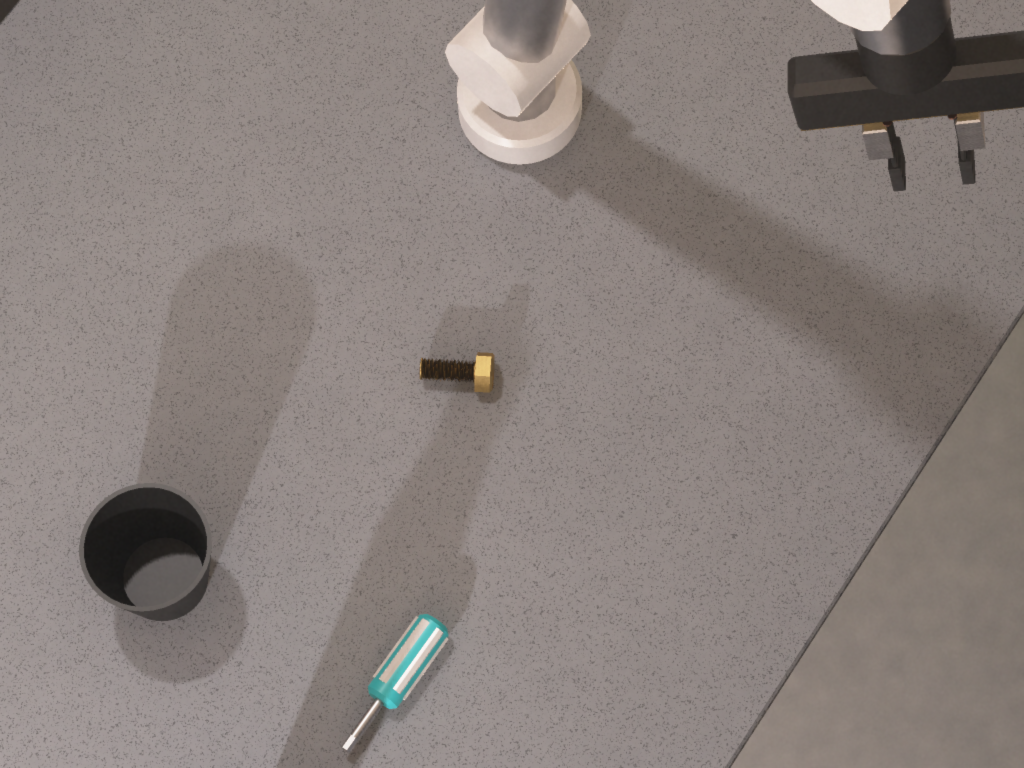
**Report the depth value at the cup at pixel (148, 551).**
Around 5.2 ft.

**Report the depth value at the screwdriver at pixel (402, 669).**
Around 5.1 ft.

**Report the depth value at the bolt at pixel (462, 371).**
Around 5.3 ft.

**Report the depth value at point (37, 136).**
Around 5.6 ft.

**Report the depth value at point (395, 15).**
Around 5.7 ft.

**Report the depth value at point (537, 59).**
Around 5.2 ft.

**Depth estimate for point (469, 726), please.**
Around 5.1 ft.

